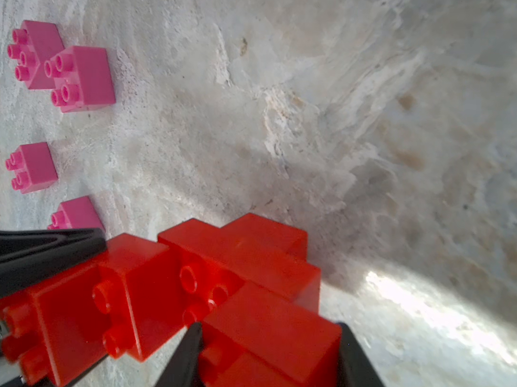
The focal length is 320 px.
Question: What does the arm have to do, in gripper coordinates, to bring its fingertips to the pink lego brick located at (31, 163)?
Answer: Left: 19.8 centimetres, down: 3.1 centimetres, forward: 16.3 centimetres.

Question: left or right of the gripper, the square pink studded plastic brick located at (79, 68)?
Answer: Left.

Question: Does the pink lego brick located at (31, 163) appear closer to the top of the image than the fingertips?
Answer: Yes.

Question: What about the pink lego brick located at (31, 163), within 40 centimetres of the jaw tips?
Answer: Yes.

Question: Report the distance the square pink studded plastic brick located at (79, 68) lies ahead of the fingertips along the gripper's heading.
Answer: 12.0 centimetres.

